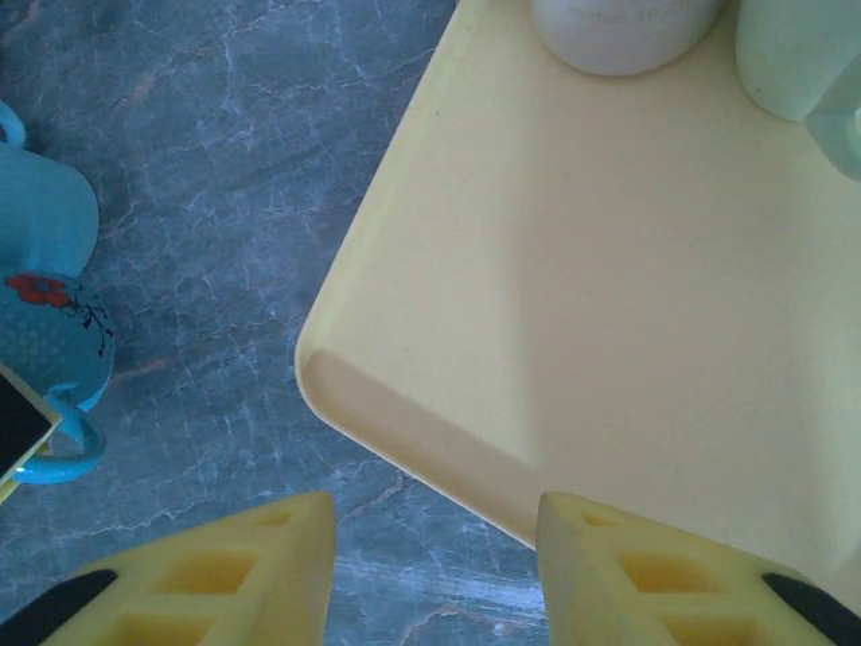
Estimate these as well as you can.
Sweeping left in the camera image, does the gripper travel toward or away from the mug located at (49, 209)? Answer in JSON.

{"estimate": "toward"}

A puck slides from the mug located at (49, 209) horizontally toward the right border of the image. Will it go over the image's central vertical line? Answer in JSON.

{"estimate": "yes"}

